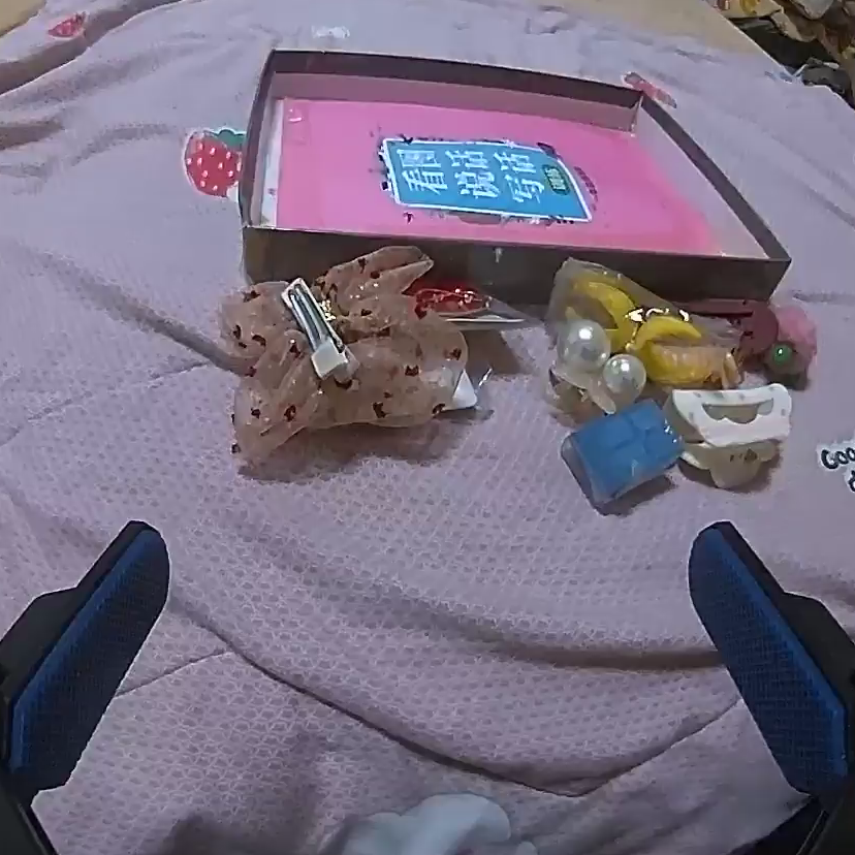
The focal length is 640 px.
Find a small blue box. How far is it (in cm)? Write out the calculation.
Position in the image: (622, 451)
Edges: (603, 417), (641, 485)
Span in pixels = √((641 − 603)² + (485 − 417)²) = 78 px
Actual span ≈ 3.2 cm
Depth = focal length × actual span ÷ span in pixels = 640 × 3.2 ÷ 78 = 26.3 cm
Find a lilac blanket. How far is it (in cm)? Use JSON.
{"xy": [415, 685], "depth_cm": 19.2}
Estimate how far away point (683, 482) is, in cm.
26.4
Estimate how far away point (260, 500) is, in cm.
22.4
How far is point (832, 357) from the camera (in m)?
0.336
